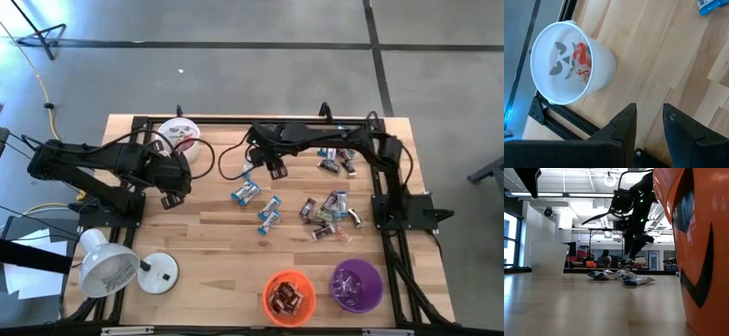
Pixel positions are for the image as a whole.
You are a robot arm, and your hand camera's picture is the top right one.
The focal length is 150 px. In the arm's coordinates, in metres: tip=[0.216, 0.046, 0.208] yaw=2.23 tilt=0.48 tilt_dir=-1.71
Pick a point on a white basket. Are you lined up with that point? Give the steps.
White basket: at (568, 62)
Going straight down, the gripper lands at: (679, 92)
Error right in the image ≈ -0.252 m
Error up in the image ≈ 0.070 m
Image right, in the arm's axes = (cos(yaw), sin(yaw)) = (cos(2.23), sin(2.23)) = (-0.612, 0.790)
Image up, in the arm's axes = (-sin(yaw), cos(yaw)) = (-0.790, -0.612)
Move = error right * image right + error up * image up = -0.252 * (-0.612, 0.790) + 0.070 * (-0.790, -0.612) = (0.099, -0.242) m
New position = tip + move = (0.216, 0.046) + (0.099, -0.242) = (0.315, -0.196) m
Length of the move = sqrt(0.099^2 + (-0.242)^2) = 0.261 m
Lined up (within 0.02 m)? 0.261 >= 0.02, so no
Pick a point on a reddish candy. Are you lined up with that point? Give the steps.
Reddish candy: at (581, 60)
Going straight down, the gripper lands at: (679, 92)
Error right in the image ≈ -0.190 m
Error up in the image ≈ 0.068 m
Image right, in the arm's axes = (cos(yaw), sin(yaw)) = (cos(2.23), sin(2.23)) = (-0.612, 0.790)
Image up, in the arm's axes = (-sin(yaw), cos(yaw)) = (-0.790, -0.612)
Move = error right * image right + error up * image up = -0.190 * (-0.612, 0.790) + 0.068 * (-0.790, -0.612) = (0.063, -0.192) m
New position = tip + move = (0.216, 0.046) + (0.063, -0.192) = (0.279, -0.146) m
Length of the move = sqrt(0.063^2 + (-0.192)^2) = 0.202 m
Lined up (within 0.02 m)? 0.202 >= 0.02, so no
